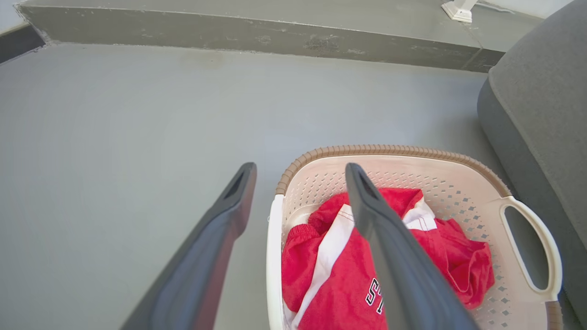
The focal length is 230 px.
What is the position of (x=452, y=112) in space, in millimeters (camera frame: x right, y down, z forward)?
(382, -108, 526)

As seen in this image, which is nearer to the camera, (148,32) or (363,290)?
(363,290)

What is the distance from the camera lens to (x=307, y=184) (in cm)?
27.3

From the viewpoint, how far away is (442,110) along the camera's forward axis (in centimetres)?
52.3

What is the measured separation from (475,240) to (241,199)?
0.344 m

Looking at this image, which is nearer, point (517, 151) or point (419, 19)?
point (517, 151)

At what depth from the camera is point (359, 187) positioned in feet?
0.290

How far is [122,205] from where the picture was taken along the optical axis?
1.045 ft

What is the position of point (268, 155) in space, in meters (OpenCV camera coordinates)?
(-0.042, -0.004, 0.396)

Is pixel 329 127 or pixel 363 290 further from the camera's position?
pixel 329 127

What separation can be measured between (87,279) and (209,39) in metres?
0.465

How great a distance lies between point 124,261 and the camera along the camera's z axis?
0.287 meters

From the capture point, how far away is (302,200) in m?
0.303

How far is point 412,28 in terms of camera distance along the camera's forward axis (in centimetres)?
54.5

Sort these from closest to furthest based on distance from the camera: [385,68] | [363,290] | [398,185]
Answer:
[363,290]
[398,185]
[385,68]

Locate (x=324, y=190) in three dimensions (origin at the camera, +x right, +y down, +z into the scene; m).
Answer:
(0.045, 0.046, 0.317)

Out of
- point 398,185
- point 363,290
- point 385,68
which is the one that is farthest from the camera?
point 385,68

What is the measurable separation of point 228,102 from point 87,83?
0.862 feet

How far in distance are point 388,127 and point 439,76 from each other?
0.268 m

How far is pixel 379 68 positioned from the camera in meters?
0.561

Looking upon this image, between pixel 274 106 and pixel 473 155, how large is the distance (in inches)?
16.97

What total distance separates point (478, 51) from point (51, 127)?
94.6cm

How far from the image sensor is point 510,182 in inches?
16.54
